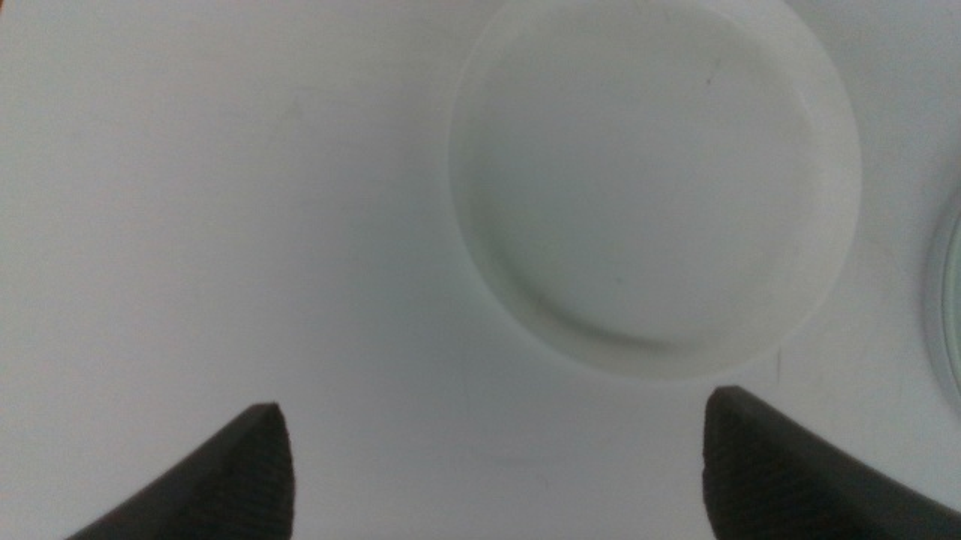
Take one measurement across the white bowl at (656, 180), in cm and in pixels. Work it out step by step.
True size ≈ 19.0 cm
Edges: (451, 190), (861, 190)
Apparent size = 861 − 451 = 410 px
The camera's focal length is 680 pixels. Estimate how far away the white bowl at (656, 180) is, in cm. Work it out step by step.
Distance from the camera = focal length × true size / apparent size = 680 × 19.0 / 410 = 31.5 cm
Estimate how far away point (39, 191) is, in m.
0.270
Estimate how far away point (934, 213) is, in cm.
32.3
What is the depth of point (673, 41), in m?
0.311
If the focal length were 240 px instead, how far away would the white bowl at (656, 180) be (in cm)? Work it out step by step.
Distance from the camera = focal length × true size / apparent size = 240 × 19.0 / 410 = 11.1 cm
